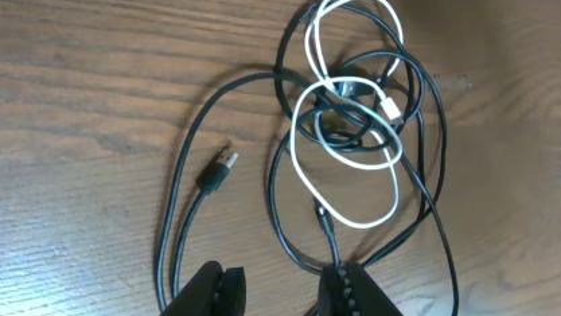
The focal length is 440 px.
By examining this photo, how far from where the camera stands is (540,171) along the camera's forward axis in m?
0.581

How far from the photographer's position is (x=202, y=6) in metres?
0.288

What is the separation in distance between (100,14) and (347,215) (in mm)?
249

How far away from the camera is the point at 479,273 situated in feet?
1.677

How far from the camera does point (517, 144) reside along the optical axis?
54.2cm

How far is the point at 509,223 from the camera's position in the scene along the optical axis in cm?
54.3

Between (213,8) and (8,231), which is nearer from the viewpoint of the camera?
(8,231)

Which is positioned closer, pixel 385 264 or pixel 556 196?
pixel 385 264

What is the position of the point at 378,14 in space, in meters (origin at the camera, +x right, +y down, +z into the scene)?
(0.088, -0.130, 0.385)

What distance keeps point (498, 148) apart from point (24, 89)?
48.9 cm

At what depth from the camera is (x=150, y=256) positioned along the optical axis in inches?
11.14

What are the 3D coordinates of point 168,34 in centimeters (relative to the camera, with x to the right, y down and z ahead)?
(-7.2, -8.0, 27.7)

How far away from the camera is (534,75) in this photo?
55.8cm

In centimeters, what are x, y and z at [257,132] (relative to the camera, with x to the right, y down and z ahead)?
(-1.7, -1.9, 32.1)

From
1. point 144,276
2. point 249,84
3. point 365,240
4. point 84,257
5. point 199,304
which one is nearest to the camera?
point 199,304

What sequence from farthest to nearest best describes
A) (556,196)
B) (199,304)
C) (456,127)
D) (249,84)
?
(556,196)
(456,127)
(249,84)
(199,304)

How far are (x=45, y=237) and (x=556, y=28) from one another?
2.141 ft

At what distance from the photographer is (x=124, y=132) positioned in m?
0.267

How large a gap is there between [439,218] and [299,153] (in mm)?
192

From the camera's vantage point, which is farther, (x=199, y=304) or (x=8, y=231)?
(x=8, y=231)

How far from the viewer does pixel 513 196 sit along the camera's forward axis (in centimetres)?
54.5

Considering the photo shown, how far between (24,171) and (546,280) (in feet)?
2.149

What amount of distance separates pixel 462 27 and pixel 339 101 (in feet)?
0.663
